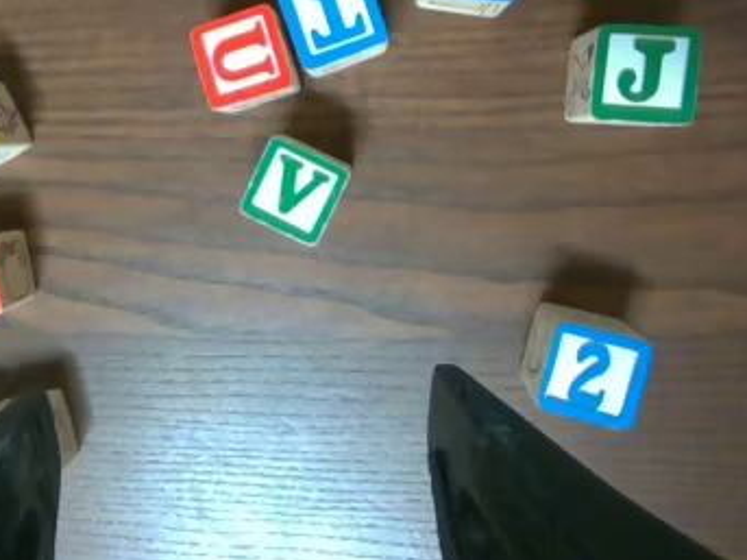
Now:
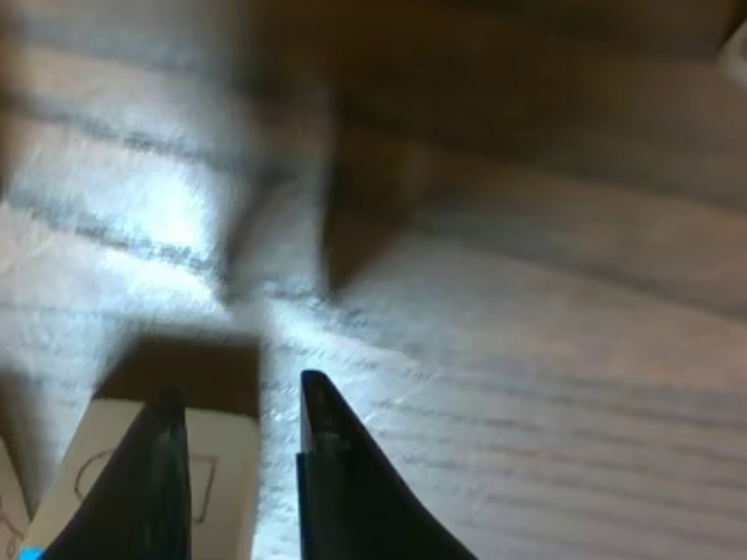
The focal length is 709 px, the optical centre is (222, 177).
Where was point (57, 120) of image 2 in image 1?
[57, 254]
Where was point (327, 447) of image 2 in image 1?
on the gripper
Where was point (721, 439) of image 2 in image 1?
[311, 347]
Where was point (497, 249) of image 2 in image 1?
[209, 280]
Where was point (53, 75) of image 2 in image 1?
[55, 238]
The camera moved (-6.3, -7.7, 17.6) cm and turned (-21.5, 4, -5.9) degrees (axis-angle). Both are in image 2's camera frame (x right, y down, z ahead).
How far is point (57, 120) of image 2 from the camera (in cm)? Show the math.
Same point in image 1: (57, 254)
Lens distortion: small
Without the rotation = (57, 254) rotated by (21.5, -4, 5.9) degrees = (3, -39)
Parallax in y = -39 - 120 = -159 px
Pixels from centre = -39 - 177 = -216 px
Depth = (focal length × move down - pixels from centre × move ahead) / parallax = (709 × (-7.7) - (-216) × 17.6) / (-159) = (-5459.3 - (-3801.6)) / (-159) = -1657.7 / (-159) = 10.4 cm
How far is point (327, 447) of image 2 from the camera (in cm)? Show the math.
Same point in image 1: it moves with the camera, so can't triangulate
Estimated depth ≈ 7.2 cm
